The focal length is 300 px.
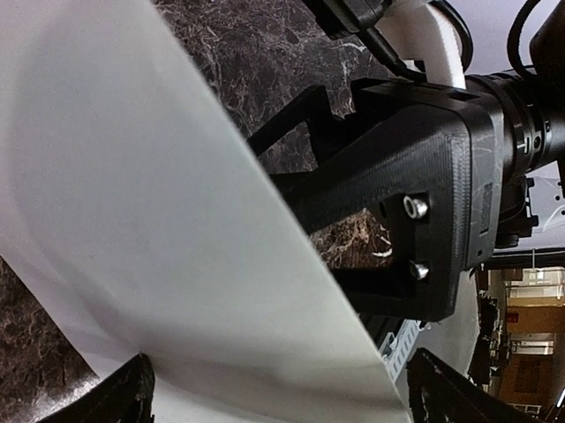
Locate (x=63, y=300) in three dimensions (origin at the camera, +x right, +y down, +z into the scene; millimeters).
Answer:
(-86, 35, 99)

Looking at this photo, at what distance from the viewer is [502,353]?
8.278 ft

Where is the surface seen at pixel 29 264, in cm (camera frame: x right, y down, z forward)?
(-9.9, 2.1, 9.3)

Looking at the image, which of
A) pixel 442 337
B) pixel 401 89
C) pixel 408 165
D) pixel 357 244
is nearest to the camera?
pixel 408 165

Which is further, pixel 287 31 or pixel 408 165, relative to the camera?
pixel 287 31

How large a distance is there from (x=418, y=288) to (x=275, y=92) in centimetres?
17.3

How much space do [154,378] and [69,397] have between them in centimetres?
5.5

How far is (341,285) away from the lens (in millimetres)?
90

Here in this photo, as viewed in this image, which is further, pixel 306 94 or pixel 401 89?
pixel 306 94

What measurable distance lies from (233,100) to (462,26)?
138 mm

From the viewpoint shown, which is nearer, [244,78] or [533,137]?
[533,137]

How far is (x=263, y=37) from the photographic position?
0.21 metres

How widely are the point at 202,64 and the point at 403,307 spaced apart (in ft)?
0.55

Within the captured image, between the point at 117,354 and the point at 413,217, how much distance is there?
0.394 feet

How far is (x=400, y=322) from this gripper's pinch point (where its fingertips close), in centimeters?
26.7

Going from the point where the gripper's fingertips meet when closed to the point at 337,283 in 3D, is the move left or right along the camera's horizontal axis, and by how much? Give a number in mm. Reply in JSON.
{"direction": "right", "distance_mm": 17}

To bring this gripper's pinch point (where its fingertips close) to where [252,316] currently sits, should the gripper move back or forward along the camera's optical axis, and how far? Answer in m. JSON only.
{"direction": "back", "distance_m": 0.021}

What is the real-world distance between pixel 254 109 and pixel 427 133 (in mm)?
149

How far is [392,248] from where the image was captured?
87mm

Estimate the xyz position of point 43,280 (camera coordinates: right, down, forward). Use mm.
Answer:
(-94, 28, 96)

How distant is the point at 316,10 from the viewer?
0.10 m

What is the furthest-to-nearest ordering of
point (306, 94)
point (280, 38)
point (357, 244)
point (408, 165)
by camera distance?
1. point (357, 244)
2. point (280, 38)
3. point (306, 94)
4. point (408, 165)

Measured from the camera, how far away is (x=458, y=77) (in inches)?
3.47

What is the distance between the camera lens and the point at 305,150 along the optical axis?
0.22 meters

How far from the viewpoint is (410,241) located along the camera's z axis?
0.08m

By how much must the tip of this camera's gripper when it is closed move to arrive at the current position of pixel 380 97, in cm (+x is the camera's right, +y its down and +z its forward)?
(3.6, -9.6, 0.8)

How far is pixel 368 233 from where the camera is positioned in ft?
0.90
